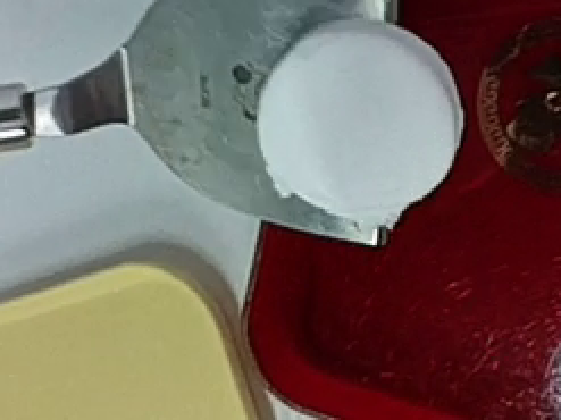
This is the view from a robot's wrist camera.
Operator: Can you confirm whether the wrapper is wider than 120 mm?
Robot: no
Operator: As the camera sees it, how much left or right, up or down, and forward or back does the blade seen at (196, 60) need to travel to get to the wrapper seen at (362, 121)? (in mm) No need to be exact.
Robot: 43 mm to the right, 17 mm down, 15 mm back
